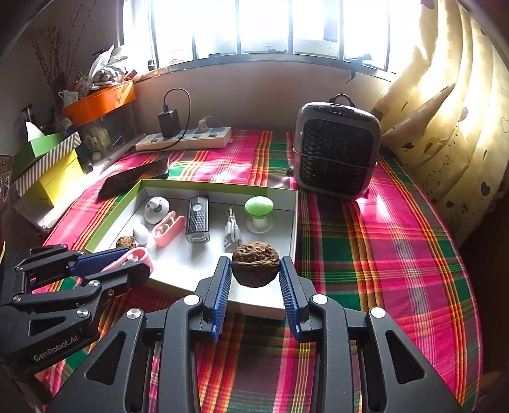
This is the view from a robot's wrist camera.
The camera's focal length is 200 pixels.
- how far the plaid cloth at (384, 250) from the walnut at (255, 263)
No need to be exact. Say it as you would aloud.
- nineteen centimetres
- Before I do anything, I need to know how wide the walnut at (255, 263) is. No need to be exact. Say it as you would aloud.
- three centimetres
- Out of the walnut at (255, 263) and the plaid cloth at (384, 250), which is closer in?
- the walnut
